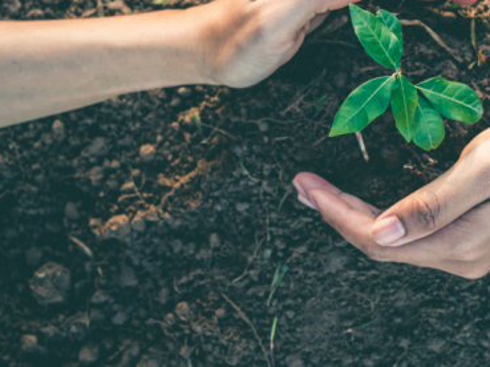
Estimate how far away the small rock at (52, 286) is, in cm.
69.7
